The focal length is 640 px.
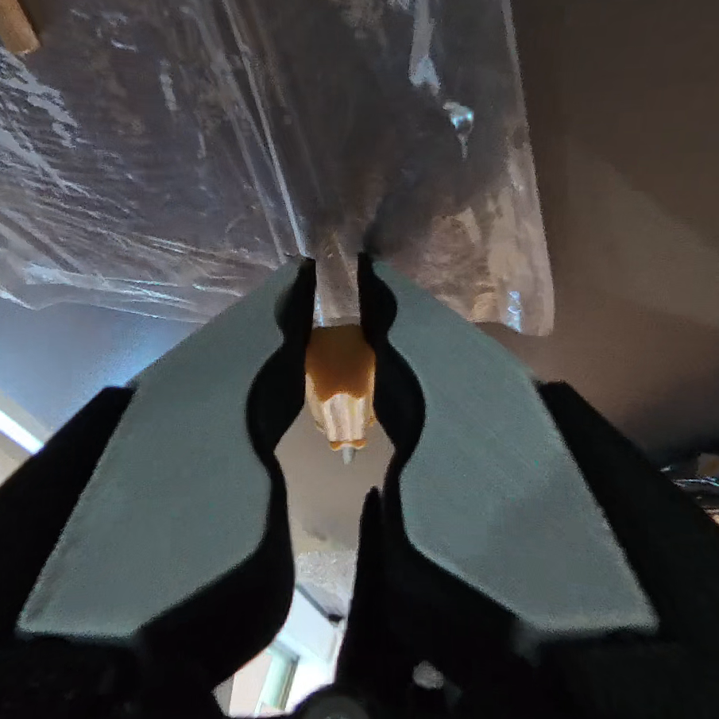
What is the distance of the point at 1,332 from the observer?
9.87 inches

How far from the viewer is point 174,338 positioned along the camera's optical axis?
21.6 centimetres

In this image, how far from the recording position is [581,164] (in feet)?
0.375

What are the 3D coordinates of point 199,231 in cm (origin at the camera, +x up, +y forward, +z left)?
(3.4, 16.0, 4.1)

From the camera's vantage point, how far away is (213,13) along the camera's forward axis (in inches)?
4.21

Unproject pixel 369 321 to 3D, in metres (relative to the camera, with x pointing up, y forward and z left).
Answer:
(0.008, 0.124, -0.002)

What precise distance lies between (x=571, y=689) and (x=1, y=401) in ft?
6.665

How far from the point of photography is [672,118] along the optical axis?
10.3 cm

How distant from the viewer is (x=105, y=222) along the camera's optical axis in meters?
0.168

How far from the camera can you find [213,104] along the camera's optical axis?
12.4cm

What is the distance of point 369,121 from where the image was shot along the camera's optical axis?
118 mm

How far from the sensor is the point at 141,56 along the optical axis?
11.9 centimetres

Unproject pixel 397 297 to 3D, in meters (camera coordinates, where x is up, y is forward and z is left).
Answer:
(0.012, 0.115, -0.007)

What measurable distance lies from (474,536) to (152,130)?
109 millimetres
